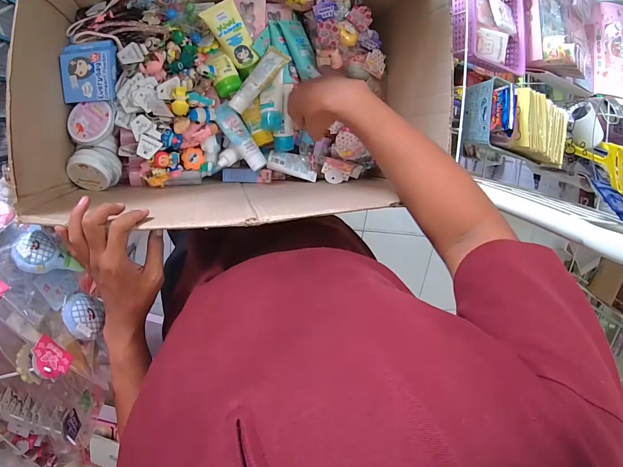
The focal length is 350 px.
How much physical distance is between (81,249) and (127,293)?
0.242 ft

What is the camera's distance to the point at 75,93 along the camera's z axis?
1.362 feet

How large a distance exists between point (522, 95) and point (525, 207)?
0.626ft

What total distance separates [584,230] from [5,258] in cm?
63.4

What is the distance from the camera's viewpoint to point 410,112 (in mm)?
518

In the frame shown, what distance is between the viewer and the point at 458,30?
1.442 ft

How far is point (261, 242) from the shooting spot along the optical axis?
1.386 feet

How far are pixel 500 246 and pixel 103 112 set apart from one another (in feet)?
1.826

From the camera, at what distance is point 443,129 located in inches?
17.10

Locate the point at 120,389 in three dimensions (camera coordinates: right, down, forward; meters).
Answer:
(-0.224, 0.190, 0.343)

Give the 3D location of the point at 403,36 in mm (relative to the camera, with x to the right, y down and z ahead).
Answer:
(161, -323, 498)

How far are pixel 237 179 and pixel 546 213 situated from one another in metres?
0.479

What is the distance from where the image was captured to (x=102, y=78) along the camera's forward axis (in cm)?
41.5

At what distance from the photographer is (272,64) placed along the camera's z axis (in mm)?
512

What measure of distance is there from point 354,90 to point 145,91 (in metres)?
0.310

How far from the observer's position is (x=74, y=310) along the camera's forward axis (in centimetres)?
35.1

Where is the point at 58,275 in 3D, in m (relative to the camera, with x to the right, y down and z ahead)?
(-0.329, 0.057, 0.368)

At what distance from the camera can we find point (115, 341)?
348 mm
